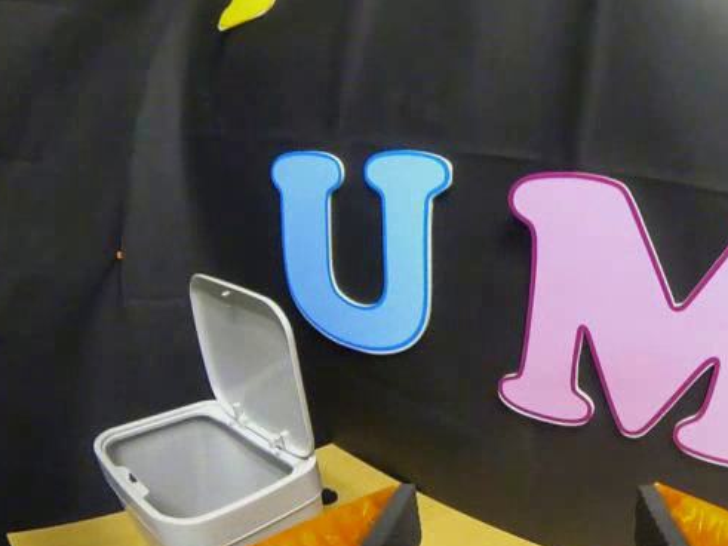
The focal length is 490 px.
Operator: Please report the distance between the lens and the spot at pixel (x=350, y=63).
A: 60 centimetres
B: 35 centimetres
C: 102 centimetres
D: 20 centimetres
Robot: A
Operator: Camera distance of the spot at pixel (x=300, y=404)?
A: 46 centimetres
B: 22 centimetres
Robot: A
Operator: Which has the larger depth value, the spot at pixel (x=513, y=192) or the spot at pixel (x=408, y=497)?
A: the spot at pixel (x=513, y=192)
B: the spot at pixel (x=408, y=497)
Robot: A
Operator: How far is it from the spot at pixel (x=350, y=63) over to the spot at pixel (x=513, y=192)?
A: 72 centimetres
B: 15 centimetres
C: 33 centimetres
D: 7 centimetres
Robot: C
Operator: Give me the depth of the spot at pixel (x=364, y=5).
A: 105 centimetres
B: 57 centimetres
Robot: B
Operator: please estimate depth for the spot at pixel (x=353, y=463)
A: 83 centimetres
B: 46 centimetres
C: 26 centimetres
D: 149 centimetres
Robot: A
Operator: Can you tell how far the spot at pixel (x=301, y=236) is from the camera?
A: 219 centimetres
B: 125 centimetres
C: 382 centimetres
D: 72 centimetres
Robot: D
